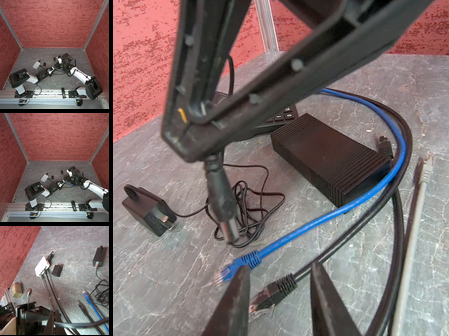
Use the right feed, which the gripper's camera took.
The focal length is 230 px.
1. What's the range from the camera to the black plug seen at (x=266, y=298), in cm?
About 17.5 centimetres.
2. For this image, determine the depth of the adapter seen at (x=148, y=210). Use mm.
About 239 millimetres.
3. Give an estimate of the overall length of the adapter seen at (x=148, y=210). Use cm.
About 6.7 centimetres.
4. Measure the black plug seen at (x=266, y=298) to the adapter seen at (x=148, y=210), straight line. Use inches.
About 6.0 inches.
